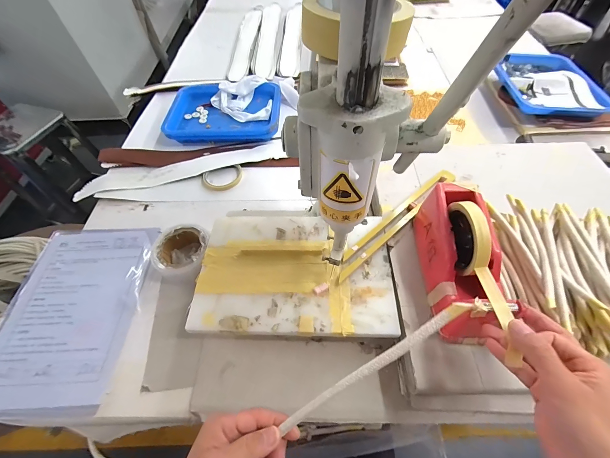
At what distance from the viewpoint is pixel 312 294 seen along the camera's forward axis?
411 mm

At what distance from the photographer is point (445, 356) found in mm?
356

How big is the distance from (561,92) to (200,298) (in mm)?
938

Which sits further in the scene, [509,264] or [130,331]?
[130,331]

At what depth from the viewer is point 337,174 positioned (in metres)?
0.249

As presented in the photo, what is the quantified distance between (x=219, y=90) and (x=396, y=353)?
0.768m

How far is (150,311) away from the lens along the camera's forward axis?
46.2cm

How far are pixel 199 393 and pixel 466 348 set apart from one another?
36.9 centimetres

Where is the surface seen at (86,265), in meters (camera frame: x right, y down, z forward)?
(-0.397, 0.066, 0.505)

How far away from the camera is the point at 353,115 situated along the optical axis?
20.4cm

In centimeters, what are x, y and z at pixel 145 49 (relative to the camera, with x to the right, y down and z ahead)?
(-102.3, -115.3, 178.0)

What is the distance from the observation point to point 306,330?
1.257ft

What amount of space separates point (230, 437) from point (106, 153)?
636 mm

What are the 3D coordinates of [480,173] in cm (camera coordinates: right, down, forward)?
(33.5, -10.6, 53.0)

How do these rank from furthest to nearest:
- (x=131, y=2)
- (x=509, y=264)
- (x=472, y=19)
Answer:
(x=131, y=2) → (x=472, y=19) → (x=509, y=264)

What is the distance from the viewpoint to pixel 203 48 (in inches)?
41.63

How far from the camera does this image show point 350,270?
0.419 m

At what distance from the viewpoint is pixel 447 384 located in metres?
0.343

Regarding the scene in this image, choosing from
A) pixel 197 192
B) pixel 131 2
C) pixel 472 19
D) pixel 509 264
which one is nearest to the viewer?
pixel 509 264

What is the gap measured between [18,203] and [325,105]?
66.93 inches

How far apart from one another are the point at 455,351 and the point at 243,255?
0.327m

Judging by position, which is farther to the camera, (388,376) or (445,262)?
(388,376)
